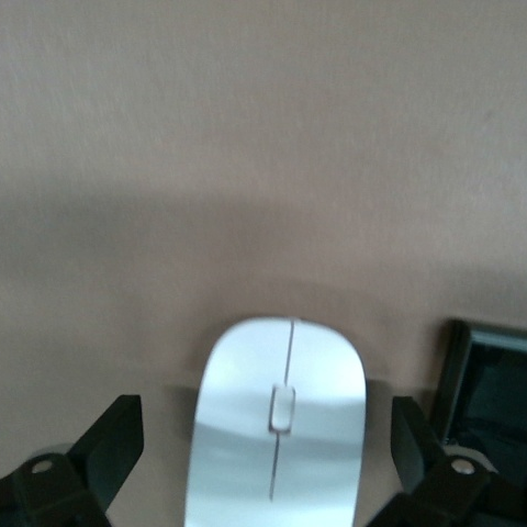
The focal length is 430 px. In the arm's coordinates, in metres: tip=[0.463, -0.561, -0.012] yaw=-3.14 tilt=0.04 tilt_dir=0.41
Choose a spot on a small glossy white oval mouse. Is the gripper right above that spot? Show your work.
Small glossy white oval mouse: at (277, 428)
Where the gripper would land: (267, 429)
Offset right in the picture: about 0.006 m
Offset up in the picture: about 0.016 m
Picture right, in the arm's axes = (cos(yaw), sin(yaw)) = (cos(-3.14), sin(-3.14)) = (-1.000, -0.002)
Picture up, in the arm's axes = (-sin(yaw), cos(yaw)) = (0.002, -1.000)
Move = offset right * picture right + offset up * picture up = 0.006 * (-1.000, -0.002) + 0.016 * (0.002, -1.000) = (-0.006, -0.016) m
Target = tip + move = (0.463, -0.561) + (-0.006, -0.016) = (0.457, -0.577) m
Distance to move = sqrt((-0.006)^2 + (-0.016)^2) = 0.017 m
Lined up (within 0.02 m)? 0.017 < 0.02, so yes
